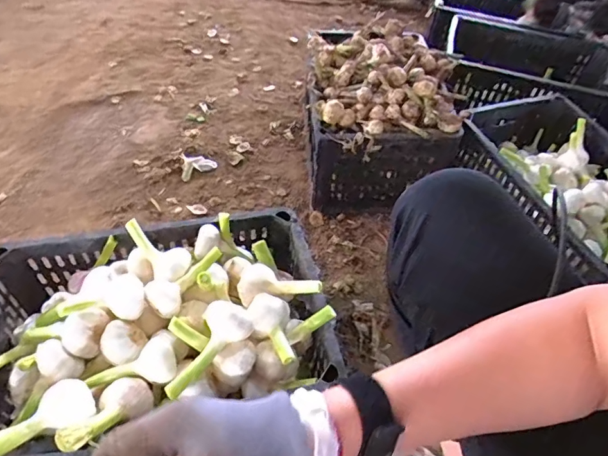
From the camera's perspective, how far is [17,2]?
1735 millimetres

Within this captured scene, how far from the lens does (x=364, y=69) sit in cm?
102.4

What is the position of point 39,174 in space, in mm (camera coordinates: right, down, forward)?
(-627, -127, 1054)

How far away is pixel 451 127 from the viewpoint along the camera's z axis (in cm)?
91.0

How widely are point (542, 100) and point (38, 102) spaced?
4.366 feet

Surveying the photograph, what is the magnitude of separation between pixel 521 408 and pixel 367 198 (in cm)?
76.9

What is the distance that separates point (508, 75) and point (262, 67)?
2.559 feet

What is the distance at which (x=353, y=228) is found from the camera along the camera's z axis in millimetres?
1037

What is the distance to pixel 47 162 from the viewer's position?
1.083 m

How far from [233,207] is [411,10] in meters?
1.615

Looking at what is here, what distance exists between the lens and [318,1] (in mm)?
2094

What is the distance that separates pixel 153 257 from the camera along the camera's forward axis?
618 millimetres

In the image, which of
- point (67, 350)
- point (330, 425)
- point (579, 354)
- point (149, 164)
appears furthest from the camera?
point (149, 164)

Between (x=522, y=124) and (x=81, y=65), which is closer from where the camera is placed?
(x=522, y=124)

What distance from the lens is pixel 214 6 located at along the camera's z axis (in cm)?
184.2

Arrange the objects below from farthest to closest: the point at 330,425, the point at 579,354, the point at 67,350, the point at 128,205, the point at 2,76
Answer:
the point at 2,76 → the point at 128,205 → the point at 67,350 → the point at 579,354 → the point at 330,425

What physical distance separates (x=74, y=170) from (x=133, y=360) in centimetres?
70.7

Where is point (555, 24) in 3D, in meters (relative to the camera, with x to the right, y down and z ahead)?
(0.802, -0.652, 1.420)

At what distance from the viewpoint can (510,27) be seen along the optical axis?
1.460 m

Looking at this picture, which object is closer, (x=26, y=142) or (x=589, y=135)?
(x=589, y=135)

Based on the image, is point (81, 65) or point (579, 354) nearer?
point (579, 354)

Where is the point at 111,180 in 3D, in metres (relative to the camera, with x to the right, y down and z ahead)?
(-0.455, -0.112, 1.051)

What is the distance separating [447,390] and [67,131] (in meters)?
1.200
